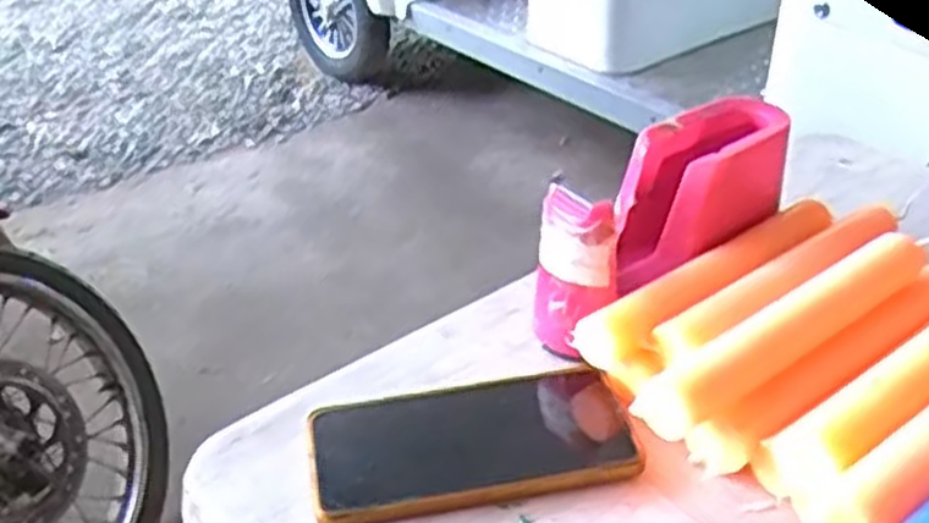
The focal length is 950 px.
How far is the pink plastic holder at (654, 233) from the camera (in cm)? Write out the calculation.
Opposite edges: (534, 309), (790, 118)
True span ≈ 18.8 cm
Span in the image = √((790 - 534)² + (309 - 118)²) = 319 px
Distance = focal length · true span / span in the image = 950 · 18.8 / 319 = 56.0 cm
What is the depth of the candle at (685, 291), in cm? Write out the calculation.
Opposite edges: (579, 353), (831, 214)
True span ≈ 16.4 cm
Span in the image = √((831 - 579)² + (353 - 214)²) = 288 px
Distance = focal length · true span / span in the image = 950 · 16.4 / 288 = 54.1 cm
